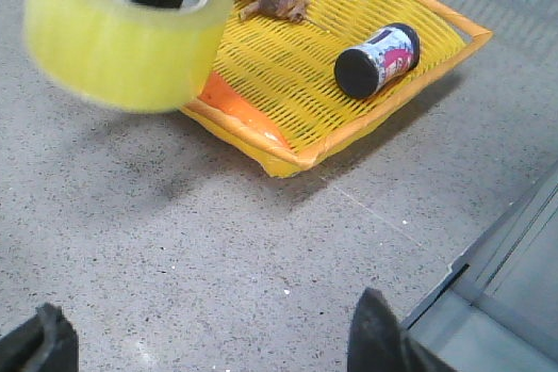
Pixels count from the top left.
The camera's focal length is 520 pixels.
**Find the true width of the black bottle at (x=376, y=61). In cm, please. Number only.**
4.2

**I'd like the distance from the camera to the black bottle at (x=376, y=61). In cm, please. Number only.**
46.1

